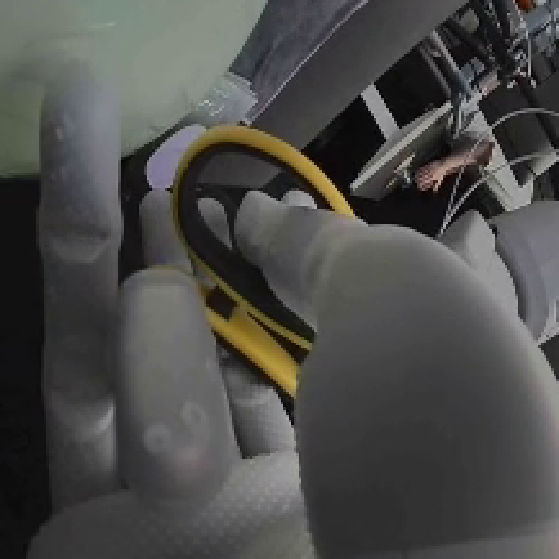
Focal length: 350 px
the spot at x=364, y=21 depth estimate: 42.1 cm
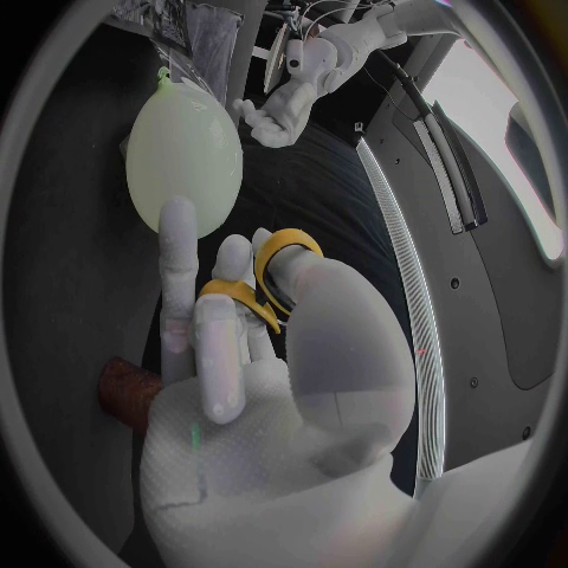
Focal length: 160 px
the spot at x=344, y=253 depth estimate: 109.3 cm
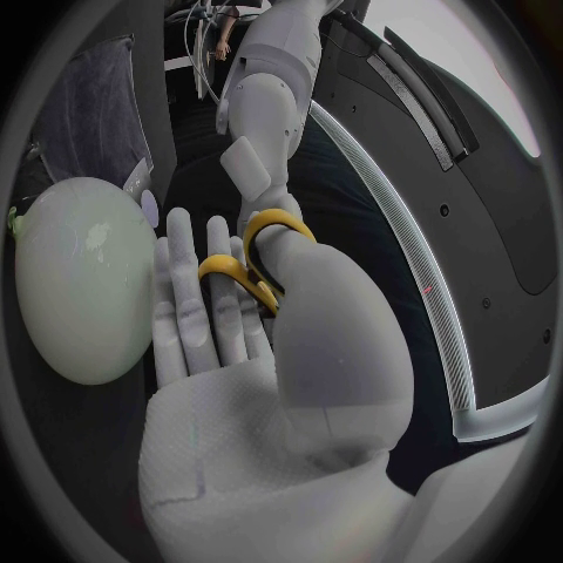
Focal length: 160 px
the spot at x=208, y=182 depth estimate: 92.9 cm
